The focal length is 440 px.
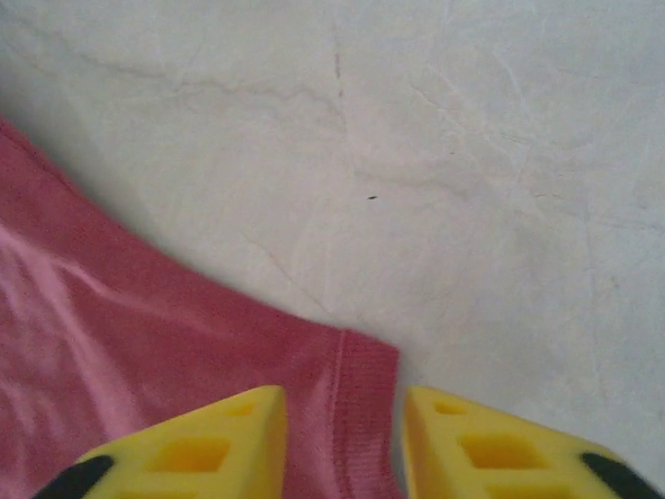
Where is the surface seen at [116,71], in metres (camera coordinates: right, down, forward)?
(-0.094, -0.077, 0.190)

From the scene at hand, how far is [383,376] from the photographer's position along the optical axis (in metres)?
0.149

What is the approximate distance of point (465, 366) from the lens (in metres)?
0.146

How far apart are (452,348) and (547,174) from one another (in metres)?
0.066

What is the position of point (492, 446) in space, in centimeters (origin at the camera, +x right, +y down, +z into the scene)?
(2.6, 3.2, 7.1)

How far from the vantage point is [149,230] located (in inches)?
7.02

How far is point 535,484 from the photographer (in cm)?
5.7

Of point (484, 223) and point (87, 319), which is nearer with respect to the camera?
point (484, 223)

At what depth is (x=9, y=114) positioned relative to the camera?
20.1cm

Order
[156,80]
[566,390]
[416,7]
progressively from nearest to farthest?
[566,390] → [416,7] → [156,80]

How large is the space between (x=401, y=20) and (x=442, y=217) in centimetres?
7.6

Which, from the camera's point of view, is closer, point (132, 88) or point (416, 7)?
point (416, 7)

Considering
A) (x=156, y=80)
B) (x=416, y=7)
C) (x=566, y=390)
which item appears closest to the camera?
(x=566, y=390)

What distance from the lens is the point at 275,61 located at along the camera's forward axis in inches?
6.82

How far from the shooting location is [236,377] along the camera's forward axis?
0.161 metres

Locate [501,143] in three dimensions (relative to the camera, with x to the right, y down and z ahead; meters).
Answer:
(0.058, -0.036, 0.150)

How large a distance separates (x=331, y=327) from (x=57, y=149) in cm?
14.4

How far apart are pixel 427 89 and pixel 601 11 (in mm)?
63

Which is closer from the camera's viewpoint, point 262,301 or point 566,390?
point 566,390

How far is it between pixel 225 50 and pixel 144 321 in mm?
113

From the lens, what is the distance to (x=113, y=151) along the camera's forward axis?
7.33 inches

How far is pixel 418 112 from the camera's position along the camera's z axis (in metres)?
0.158
